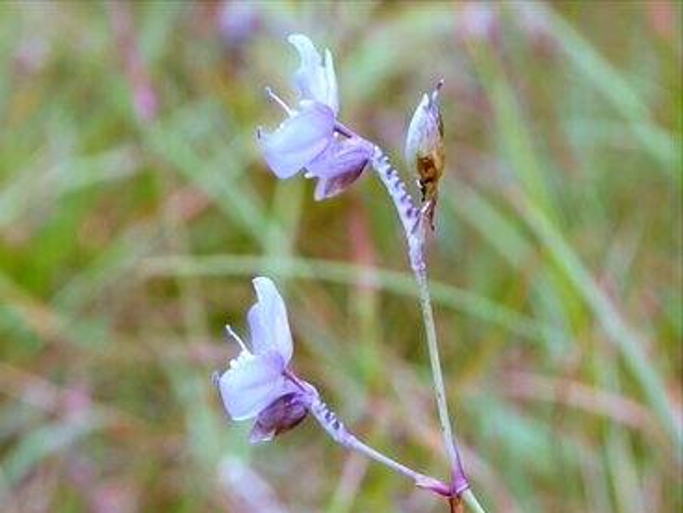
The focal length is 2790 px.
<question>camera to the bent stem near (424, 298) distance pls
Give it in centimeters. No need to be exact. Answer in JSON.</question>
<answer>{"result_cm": 26}</answer>
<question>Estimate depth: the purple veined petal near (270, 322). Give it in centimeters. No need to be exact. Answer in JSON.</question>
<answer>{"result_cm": 26}</answer>
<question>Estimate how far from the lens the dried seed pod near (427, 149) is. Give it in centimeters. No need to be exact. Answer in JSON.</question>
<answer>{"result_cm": 25}</answer>
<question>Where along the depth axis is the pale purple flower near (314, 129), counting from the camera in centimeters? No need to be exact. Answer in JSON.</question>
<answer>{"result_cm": 26}</answer>
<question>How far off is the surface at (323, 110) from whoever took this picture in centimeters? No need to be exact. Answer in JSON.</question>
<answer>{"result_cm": 26}</answer>
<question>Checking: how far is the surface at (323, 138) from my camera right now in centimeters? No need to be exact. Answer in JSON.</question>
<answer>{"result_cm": 26}</answer>
